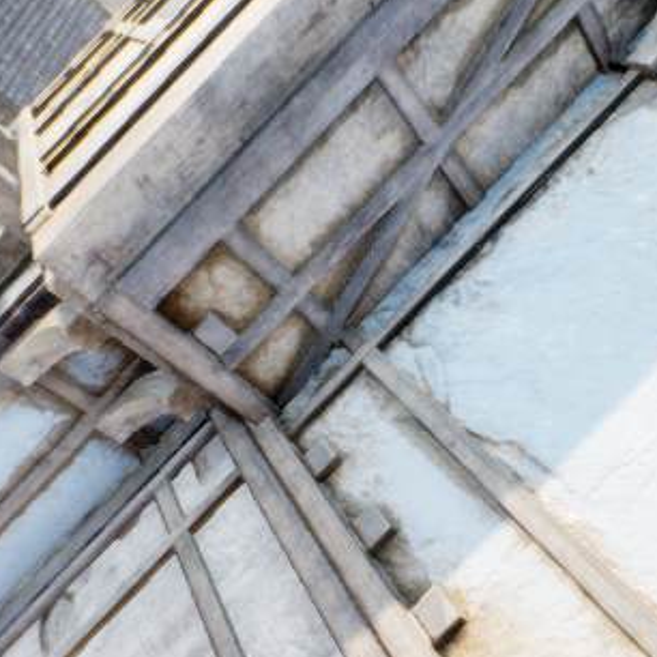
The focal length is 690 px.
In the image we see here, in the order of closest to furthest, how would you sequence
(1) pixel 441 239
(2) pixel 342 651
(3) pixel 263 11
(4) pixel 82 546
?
(2) pixel 342 651
(3) pixel 263 11
(1) pixel 441 239
(4) pixel 82 546

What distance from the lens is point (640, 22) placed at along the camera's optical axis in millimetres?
3288

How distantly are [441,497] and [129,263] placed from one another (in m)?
1.54

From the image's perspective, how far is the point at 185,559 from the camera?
3.07 m

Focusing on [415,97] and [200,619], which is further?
[415,97]

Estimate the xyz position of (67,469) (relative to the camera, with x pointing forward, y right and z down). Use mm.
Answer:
(3744, -1328, 760)

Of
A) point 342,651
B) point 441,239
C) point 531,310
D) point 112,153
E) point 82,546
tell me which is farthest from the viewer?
point 82,546

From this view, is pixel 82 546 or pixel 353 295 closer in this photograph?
pixel 353 295

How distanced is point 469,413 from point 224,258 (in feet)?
3.97

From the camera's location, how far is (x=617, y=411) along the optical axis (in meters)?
2.18

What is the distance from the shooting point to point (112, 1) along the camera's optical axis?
79.2 m

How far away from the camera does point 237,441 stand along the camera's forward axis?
332 centimetres

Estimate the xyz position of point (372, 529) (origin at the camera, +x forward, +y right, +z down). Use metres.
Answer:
(2.48, 0.17, 0.75)

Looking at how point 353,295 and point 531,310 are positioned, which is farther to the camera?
point 353,295

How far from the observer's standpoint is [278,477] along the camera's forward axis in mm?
2979

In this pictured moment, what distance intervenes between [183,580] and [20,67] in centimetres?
1698

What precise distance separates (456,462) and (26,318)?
2122 mm

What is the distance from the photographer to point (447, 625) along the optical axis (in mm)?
2045

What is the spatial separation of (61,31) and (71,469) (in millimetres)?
17180

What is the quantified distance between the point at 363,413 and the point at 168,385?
0.98 m

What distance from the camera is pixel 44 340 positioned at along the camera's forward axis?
3311mm

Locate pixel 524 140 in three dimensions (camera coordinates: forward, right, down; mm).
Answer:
(3299, 942, -864)

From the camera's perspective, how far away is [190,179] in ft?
9.55
